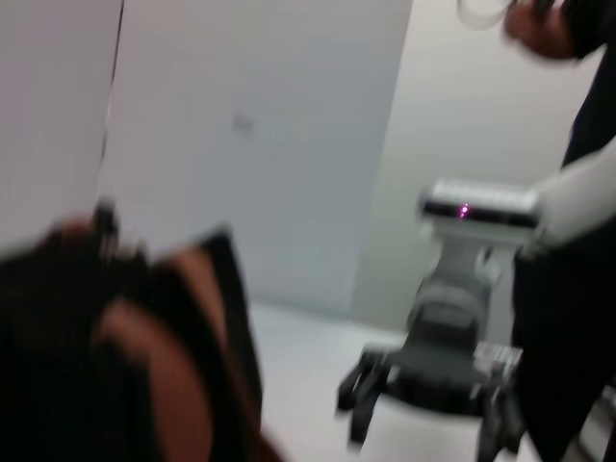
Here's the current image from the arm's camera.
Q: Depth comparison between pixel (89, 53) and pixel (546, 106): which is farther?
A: pixel (546, 106)
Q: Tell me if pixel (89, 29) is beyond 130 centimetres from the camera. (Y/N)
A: N
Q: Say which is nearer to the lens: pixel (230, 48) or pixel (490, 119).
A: pixel (230, 48)
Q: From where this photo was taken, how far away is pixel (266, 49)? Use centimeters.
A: 81.3
